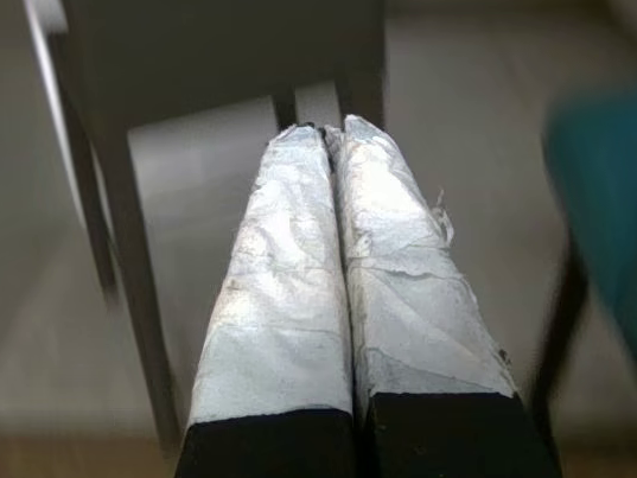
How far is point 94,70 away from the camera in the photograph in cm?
81.6

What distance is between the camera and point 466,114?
6.798ft

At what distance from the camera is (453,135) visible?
6.504 feet

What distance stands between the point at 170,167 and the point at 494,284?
33.97 inches

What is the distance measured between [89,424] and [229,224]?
591 mm

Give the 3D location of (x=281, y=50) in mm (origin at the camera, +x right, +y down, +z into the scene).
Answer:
(-45, -223, 896)

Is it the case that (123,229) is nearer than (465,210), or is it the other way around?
(123,229)

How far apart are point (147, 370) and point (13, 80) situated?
674 millimetres

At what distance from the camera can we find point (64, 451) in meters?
1.195

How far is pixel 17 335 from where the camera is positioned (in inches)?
55.70

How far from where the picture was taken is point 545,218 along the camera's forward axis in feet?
5.484

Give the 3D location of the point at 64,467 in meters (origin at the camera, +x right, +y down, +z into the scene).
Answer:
(-0.389, 0.348, 1.170)

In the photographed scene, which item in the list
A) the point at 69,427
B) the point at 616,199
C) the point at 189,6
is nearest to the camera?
the point at 616,199

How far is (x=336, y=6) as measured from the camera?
0.891m

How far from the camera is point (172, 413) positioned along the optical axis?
1135 mm

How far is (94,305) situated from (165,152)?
23.21 inches

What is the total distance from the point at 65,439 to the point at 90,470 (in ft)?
0.259

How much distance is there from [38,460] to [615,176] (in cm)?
94.7

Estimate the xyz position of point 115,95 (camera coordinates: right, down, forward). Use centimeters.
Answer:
(-22.9, -16.2, 84.3)

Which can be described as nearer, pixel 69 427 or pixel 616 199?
pixel 616 199

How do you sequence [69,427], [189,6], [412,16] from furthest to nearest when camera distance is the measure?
[412,16], [69,427], [189,6]

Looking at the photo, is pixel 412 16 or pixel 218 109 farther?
pixel 412 16

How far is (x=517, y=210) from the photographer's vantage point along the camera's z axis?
1705 mm
